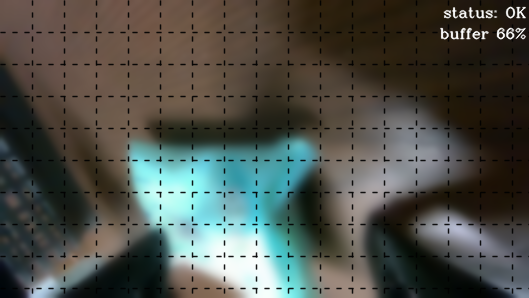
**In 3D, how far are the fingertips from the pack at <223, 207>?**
Something like 0.019 metres.

